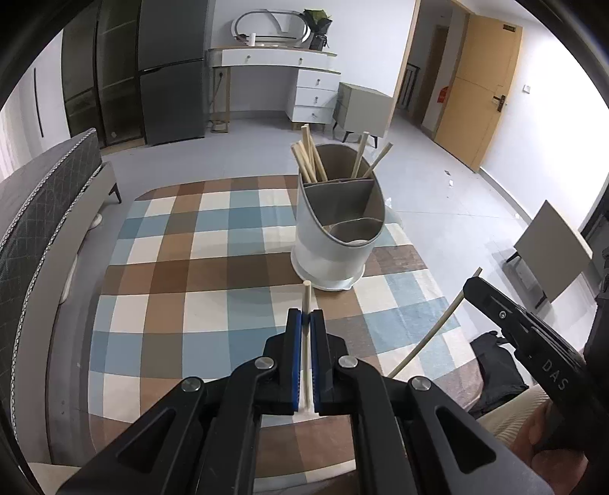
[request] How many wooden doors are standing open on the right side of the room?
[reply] There is one wooden door standing open.
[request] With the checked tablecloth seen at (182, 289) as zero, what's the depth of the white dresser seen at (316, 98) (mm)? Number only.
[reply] 1210
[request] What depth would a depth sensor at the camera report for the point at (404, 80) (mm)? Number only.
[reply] 2919
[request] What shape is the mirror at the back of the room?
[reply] The mirror is a wide oval.
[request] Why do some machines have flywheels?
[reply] A flywheel stores rotational energy, which helps keep the machine turning at a steady speed.
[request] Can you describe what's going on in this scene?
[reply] A black gripper is holding a thin wooden stick over a table covered with a checked cloth, where a pale container holds more sticks. Around the table is a bright room with a grey floor, a bed, a dressing table and an open door.
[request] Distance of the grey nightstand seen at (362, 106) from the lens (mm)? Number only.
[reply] 1449
